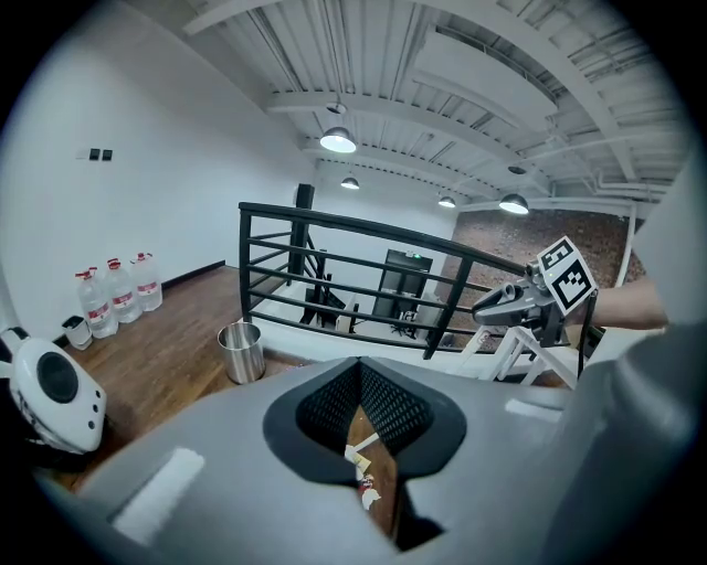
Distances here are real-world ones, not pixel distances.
Straight-line distance, point (492,173) to point (270,174): 5.1 m.
From the lens, point (303,355) is about 1.1 m away.
Point (485,267) is at a depth of 4.0 m.
In the depth comparison of point (270,174) and point (373,266), the closer one is point (373,266).
In this photo, of point (207,244) and point (278,148), the one closer to the camera is point (207,244).
